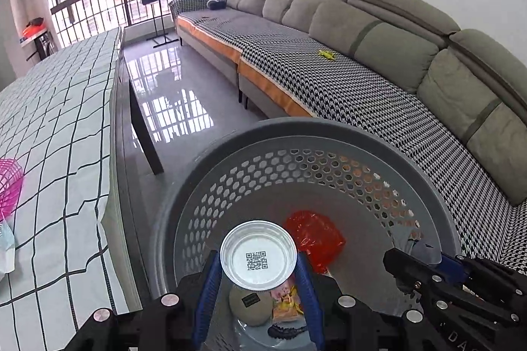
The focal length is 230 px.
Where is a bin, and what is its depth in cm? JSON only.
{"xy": [334, 157], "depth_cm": 25.1}
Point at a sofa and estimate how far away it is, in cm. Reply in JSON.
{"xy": [372, 96], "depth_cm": 76.6}
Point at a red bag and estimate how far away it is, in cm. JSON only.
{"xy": [315, 236], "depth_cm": 29.4}
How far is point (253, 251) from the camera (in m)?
0.128
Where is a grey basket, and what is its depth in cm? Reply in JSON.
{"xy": [334, 130], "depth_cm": 22.9}
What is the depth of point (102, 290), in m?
0.096
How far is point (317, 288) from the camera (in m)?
0.088
